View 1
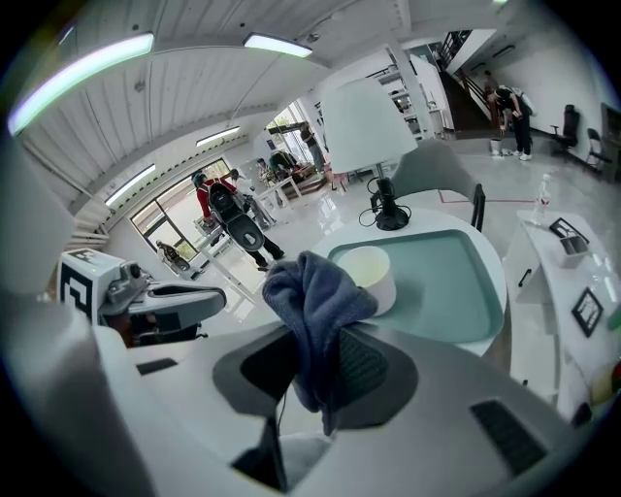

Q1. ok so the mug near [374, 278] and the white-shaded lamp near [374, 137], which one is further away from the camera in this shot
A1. white-shaded lamp

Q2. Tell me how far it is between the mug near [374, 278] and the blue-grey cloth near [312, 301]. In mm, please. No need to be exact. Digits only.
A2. 118

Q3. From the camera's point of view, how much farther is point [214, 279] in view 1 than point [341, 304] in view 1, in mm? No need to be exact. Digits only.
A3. 2430

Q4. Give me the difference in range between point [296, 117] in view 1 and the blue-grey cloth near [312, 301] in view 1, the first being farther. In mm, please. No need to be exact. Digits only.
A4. 3924

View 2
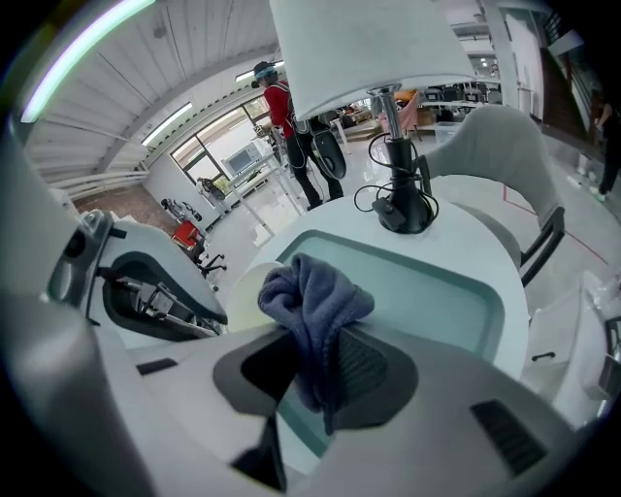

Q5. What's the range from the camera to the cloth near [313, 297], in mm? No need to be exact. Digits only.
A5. 98

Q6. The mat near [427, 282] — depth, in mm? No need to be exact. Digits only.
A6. 153

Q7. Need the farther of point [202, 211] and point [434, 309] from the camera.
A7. point [202, 211]

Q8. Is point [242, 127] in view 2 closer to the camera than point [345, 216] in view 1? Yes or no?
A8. No

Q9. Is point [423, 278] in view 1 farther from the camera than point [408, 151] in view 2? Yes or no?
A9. Yes

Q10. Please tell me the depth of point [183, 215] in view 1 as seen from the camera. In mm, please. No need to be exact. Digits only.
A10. 3289

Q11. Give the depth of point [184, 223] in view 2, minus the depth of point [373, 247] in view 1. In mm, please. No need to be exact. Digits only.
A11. 2588

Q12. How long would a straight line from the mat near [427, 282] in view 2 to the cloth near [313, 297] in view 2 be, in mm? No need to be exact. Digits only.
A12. 152

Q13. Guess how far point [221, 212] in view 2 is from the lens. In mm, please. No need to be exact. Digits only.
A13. 3533

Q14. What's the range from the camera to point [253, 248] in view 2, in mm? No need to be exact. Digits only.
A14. 1829

